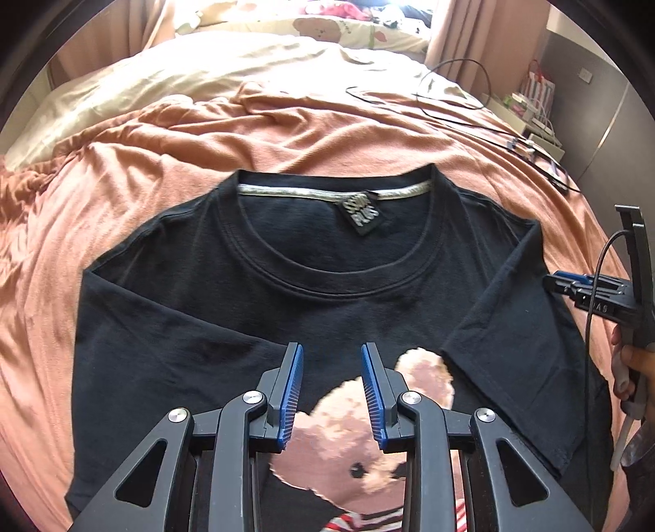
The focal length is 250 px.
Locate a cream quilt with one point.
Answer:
(204, 69)

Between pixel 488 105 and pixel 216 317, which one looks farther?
pixel 488 105

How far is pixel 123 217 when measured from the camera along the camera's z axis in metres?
0.180

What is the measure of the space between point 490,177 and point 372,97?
0.852 ft

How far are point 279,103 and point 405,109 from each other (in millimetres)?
203

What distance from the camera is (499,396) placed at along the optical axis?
0.147m

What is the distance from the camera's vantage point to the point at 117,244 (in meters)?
0.167

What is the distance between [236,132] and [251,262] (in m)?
0.193

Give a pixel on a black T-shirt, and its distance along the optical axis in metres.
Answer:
(213, 295), 0.162 metres

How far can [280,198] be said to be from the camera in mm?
187

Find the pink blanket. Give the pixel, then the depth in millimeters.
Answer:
(286,131), 253 millimeters

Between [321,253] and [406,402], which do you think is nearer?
[406,402]

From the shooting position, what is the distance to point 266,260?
0.171 m

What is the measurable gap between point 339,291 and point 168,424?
139 millimetres

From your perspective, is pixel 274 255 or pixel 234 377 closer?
pixel 234 377

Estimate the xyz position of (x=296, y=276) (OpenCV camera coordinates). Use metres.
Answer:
(-0.022, -0.006, 0.173)

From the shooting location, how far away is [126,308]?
14.8cm

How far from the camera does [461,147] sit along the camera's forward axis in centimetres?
26.0

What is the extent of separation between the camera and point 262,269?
6.65 inches

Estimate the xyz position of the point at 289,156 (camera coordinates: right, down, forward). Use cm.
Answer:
(-3.6, -11.9, 21.1)
